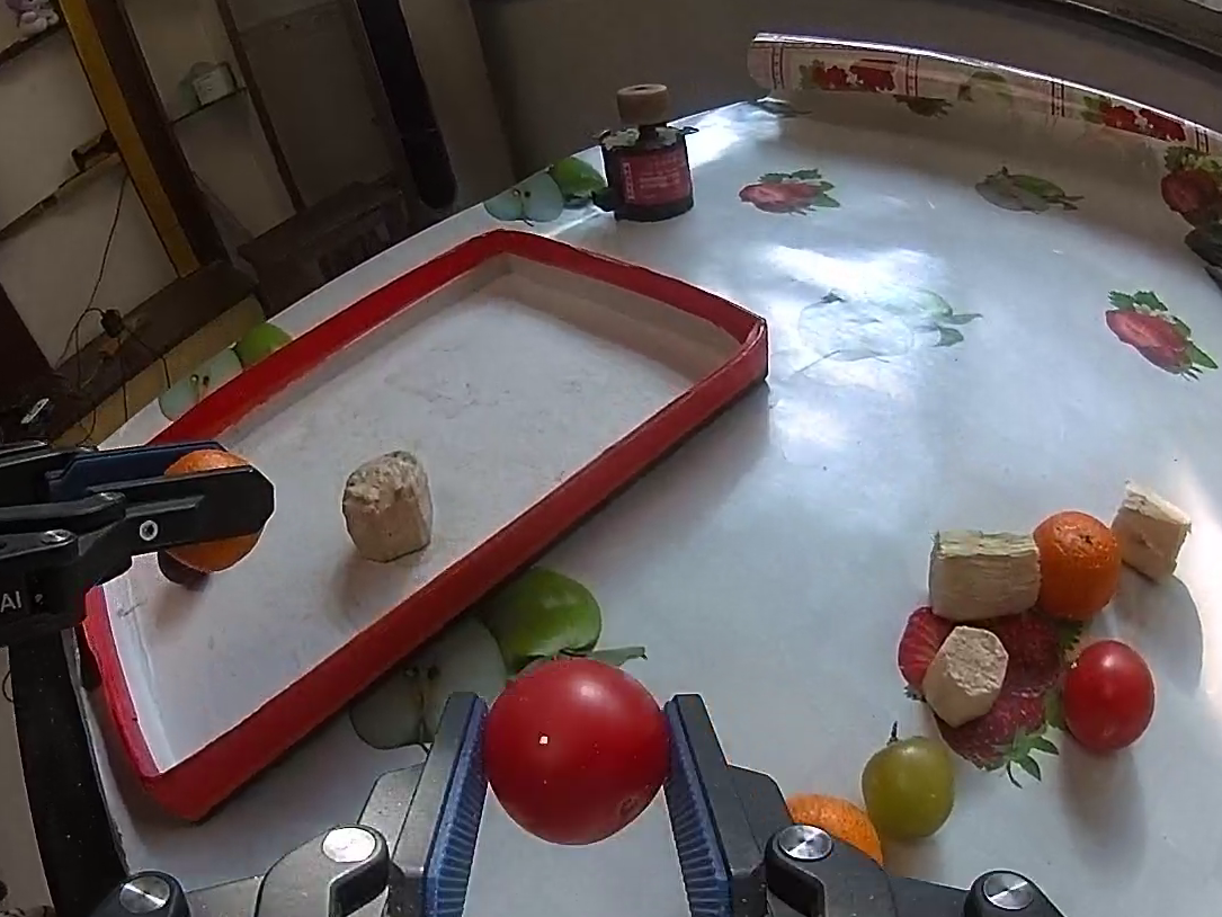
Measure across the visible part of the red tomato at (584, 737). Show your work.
Actual span ≈ 3.2 cm
Edge pixels: (507, 815), (639, 683)
Span in the image = √((639 - 507)² + (815 - 683)²) = 187 px
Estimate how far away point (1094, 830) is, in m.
0.146
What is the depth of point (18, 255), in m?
1.416
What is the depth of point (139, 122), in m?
1.415
